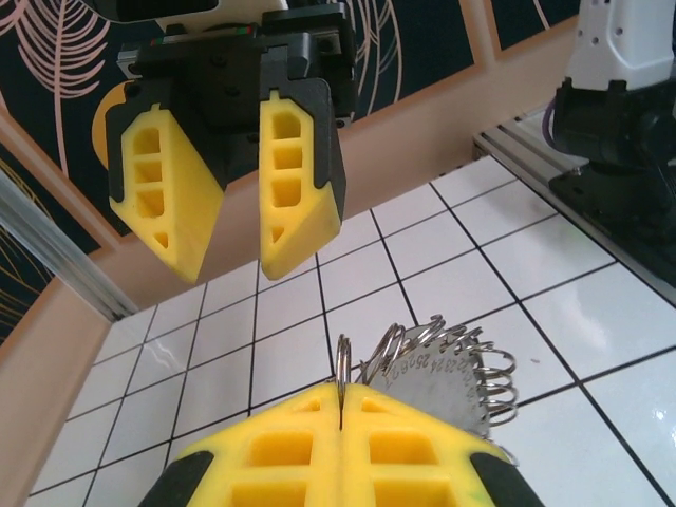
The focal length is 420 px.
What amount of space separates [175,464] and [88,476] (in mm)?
534

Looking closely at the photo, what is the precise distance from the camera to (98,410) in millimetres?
560

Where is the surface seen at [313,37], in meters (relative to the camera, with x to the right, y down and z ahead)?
(-0.009, -0.084, 0.159)

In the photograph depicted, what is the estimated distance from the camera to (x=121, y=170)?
155 millimetres

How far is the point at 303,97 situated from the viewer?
0.150 meters

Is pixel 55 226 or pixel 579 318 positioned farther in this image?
pixel 55 226

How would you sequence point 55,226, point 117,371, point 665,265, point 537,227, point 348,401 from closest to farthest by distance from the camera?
point 348,401 → point 665,265 → point 537,227 → point 117,371 → point 55,226

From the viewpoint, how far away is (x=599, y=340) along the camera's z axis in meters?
0.343

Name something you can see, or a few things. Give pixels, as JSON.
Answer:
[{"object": "keyring", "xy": [465, 364]}]

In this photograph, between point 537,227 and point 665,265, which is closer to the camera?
point 665,265

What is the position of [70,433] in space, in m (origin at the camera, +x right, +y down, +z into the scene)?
(-0.352, 0.236, 0.548)

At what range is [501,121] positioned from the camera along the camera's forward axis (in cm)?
69.4

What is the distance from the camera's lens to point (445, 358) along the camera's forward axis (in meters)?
0.124

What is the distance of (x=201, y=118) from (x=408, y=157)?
56.8 cm

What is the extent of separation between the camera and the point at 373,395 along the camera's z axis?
0.084 meters

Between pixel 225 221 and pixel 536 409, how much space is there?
0.570m

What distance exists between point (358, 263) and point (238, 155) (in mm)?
370

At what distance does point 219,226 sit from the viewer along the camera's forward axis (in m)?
0.740
